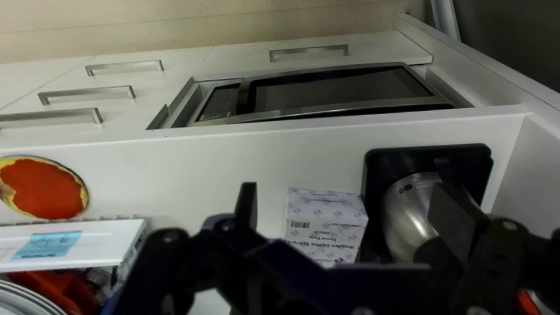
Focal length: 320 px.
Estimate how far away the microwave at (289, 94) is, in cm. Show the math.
Real size ≈ 55.4 cm
Edge pixels: (199, 100), (429, 85)
Size in pixels = √((429 - 199)² + (100 - 85)²) = 230 px
Depth = focal length × real size / size in pixels = 320 × 55.4 / 230 = 77.1 cm
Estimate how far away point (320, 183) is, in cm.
61.0
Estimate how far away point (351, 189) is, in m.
0.614
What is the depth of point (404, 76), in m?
0.804
